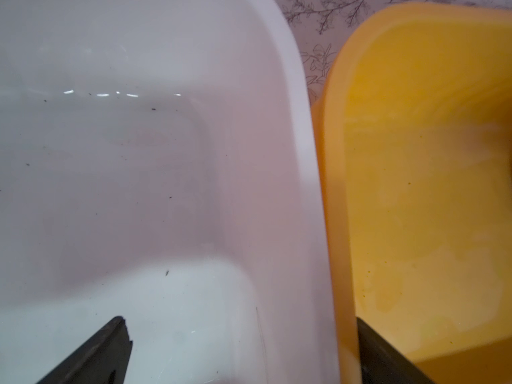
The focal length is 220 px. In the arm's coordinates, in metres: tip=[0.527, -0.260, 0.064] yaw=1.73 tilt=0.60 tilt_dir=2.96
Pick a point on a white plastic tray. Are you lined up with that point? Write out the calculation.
White plastic tray: pixel (300, 128)
Spot straight below the gripper: (224, 291)
Gap right in the image ~ 0.015 m
Gap up in the image ~ 0.069 m
Image right, in the arm's axes = (cos(yaw), sin(yaw)) = (cos(1.73), sin(1.73)) = (-0.159, 0.987)
Image up, in the arm's axes = (-sin(yaw), cos(yaw)) = (-0.987, -0.159)
Move = gap right * image right + gap up * image up = 0.015 * (-0.159, 0.987) + 0.069 * (-0.987, -0.159) = (-0.070, 0.004) m
Goal = tip + move = (0.527, -0.260) + (-0.070, 0.004) = (0.457, -0.256) m
Length of the move = sqrt((-0.070)**2 + 0.004**2) = 0.070 m
Lined up (within 0.02 m)? 0.070 >= 0.02, so no
